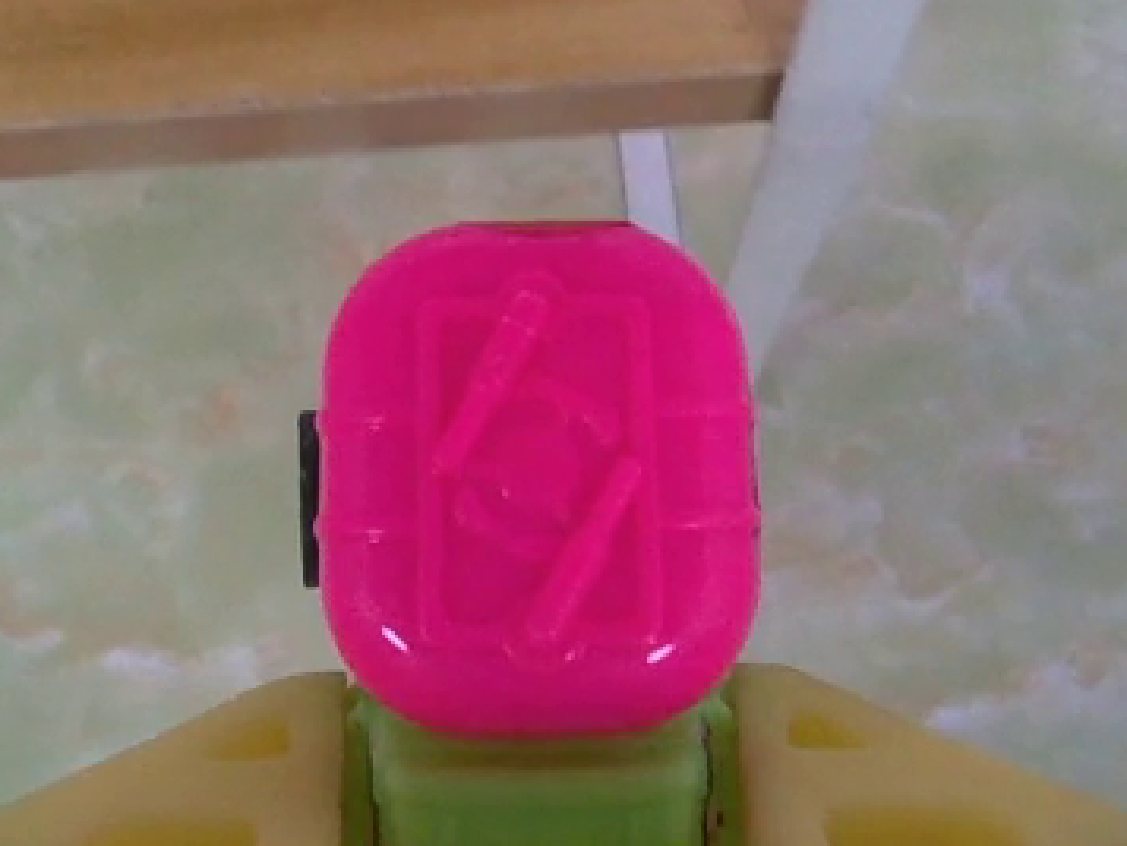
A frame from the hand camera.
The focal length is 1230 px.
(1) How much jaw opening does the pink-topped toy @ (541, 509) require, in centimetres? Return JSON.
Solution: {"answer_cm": 2.4}
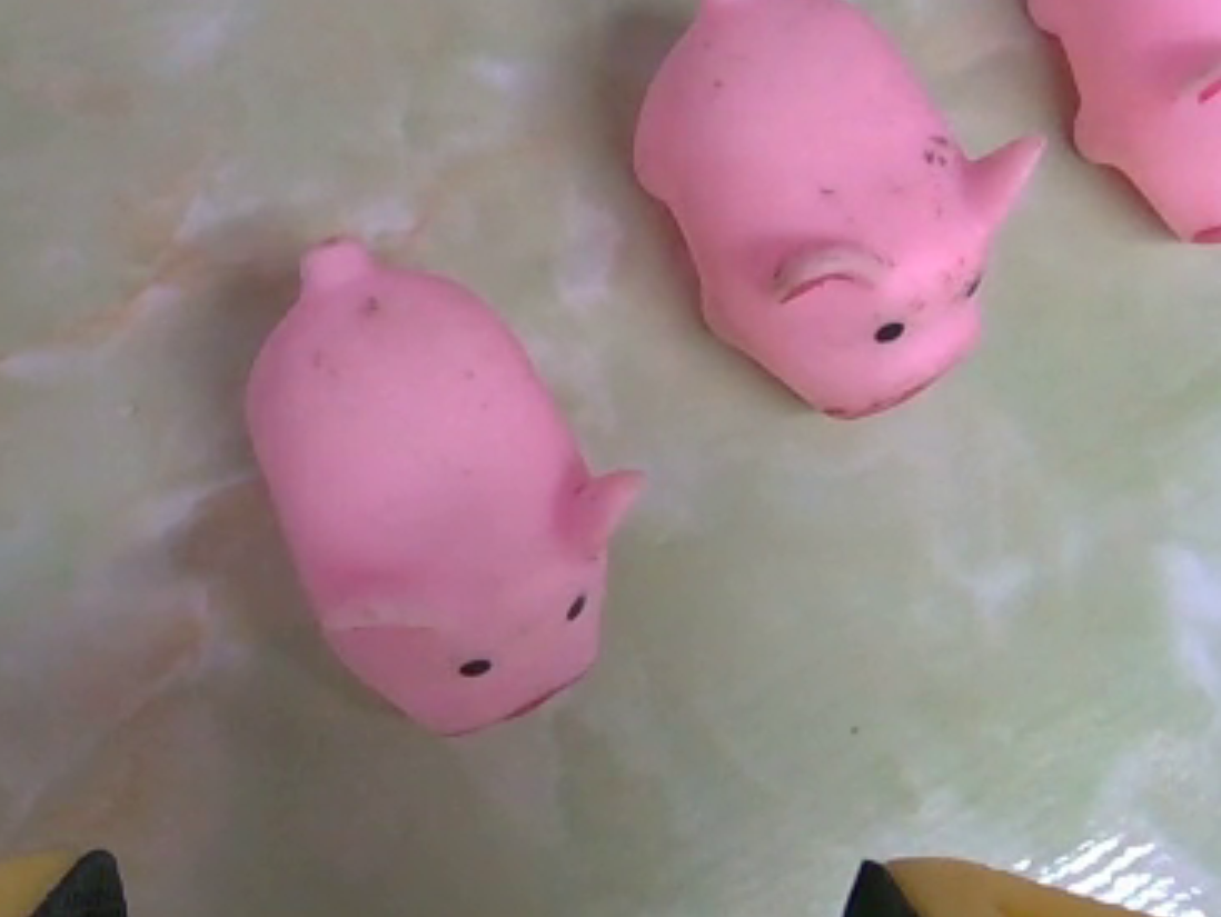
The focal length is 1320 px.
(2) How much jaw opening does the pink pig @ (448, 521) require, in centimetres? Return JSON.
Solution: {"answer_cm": 3.0}
